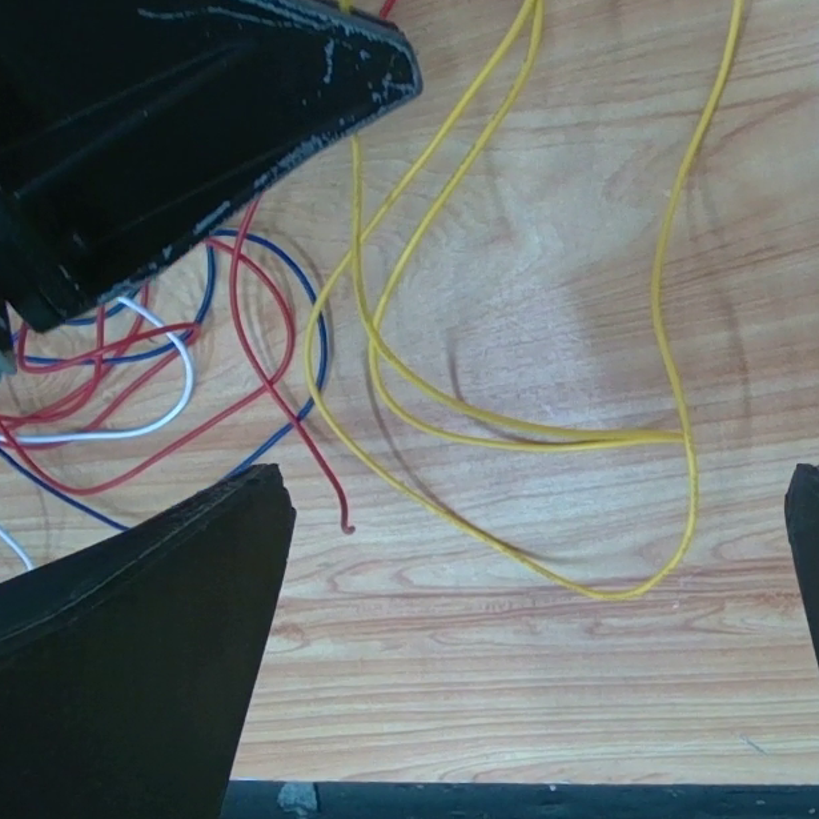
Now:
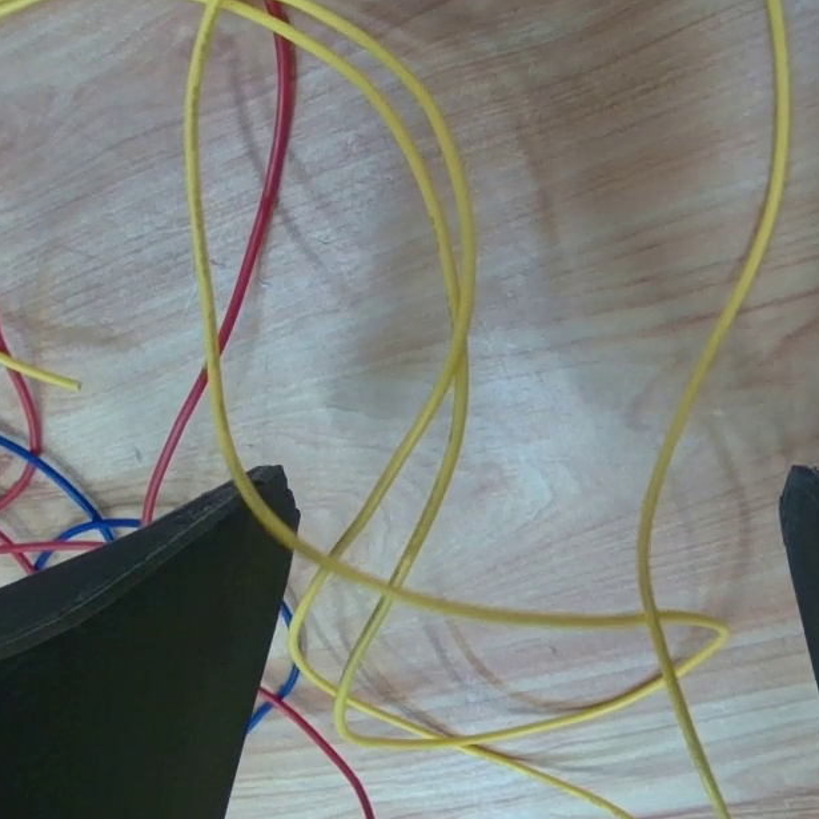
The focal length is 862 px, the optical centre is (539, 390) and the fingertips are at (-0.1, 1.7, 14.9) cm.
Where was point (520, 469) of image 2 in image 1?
[523, 226]
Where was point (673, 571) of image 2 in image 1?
[620, 331]
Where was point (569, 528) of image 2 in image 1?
[549, 281]
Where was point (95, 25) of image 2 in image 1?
out of view
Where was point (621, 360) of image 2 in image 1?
[607, 142]
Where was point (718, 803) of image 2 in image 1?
[627, 576]
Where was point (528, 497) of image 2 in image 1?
[523, 251]
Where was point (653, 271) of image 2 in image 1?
[640, 74]
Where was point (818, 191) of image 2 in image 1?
[758, 26]
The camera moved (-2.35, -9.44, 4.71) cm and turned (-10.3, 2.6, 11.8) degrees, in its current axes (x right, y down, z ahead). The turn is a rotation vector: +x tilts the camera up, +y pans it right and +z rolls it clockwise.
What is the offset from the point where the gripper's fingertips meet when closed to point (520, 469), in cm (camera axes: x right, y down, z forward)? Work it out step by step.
In image 1: (523, 226)
Lens distortion: small
Corrected for the turn = (523, 226) rotated by (10.3, -2.6, -11.8) degrees = (431, 70)
Disparity in y = 70 − 469 = -399 px
Pixels from centre = 70 − 390 = -320 px
Depth = (focal length × move down − pixels from centre × move ahead) ÷ disparity = (862 × (-9.44) − (-320) × 4.71) ÷ (-399) = (-8137.28 − (-1507.2)) ÷ (-399) = -6630.08 ÷ (-399) = 16.6 cm
Right of the camera = (x − centre x) × depth ÷ focal length = (520 − 539) × 16.6 ÷ 862 = -0.4 cm
Down from the camera = (y − centre y) × depth ÷ focal length = (469 − 390) × 16.6 ÷ 862 = 1.5 cm
From the fingertips = (right, down, depth) − fingertips = (-0.4, 1.5, 16.6) − (-0.1, 1.7, 14.9) = (-0.3, -0.2, 1.7) cm
Between the fingers? maybe
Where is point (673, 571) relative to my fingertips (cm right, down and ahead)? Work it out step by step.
In image 1: (620, 331)
Lens distortion: small
Corrected for the turn = (620, 331) rotated by (10.3, -2.6, -11.8) degrees = (552, 161)
Disparity in y = 161 − 571 = -410 px
Pixels from centre = 161 − 390 = -229 px
Depth = (focal length × move down − pixels from centre × move ahead) ÷ disparity = (862 × (-9.44) − (-229) × 4.71) ÷ (-410) = (-8137.28 − (-1078.59)) ÷ (-410) = -7058.69 ÷ (-410) = 17.2 cm
Right of the camera = (x − centre x) × depth ÷ focal length = (673 − 539) × 17.2 ÷ 862 = 2.7 cm
Down from the camera = (y − centre y) × depth ÷ focal length = (571 − 390) × 17.2 ÷ 862 = 3.6 cm
From the fingertips = (right, down, depth) − fingertips = (2.7, 3.6, 17.2) − (-0.1, 1.7, 14.9) = (2.8, 1.9, 2.3) cm
Between the fingers? no
